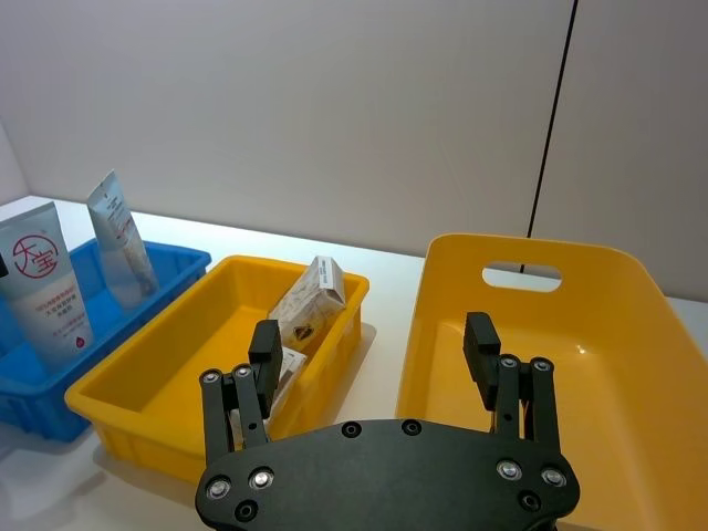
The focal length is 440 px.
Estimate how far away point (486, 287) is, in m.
0.48
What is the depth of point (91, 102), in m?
0.71
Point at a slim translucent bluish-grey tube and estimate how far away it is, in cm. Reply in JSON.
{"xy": [120, 237], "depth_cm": 44.4}
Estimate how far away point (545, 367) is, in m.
0.15
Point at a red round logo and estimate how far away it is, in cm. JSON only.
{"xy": [35, 257], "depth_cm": 36.5}
